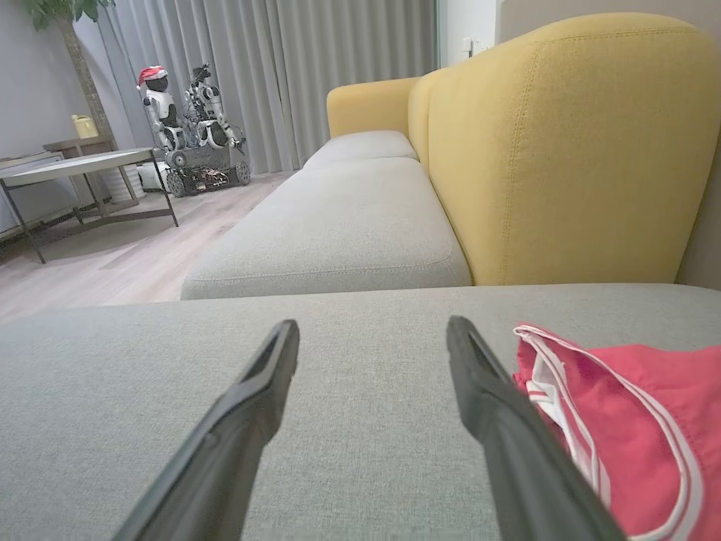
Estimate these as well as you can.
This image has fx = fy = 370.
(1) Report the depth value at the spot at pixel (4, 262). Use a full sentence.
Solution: The camera is separated from the spot at pixel (4, 262) by 2.12 meters.
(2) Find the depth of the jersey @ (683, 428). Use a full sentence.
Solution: The distance from the camera to the jersey @ (683, 428) comes out to 0.21 meters.
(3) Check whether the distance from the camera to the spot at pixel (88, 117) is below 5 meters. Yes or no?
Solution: yes
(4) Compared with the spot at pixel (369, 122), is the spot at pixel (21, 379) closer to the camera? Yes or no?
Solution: yes
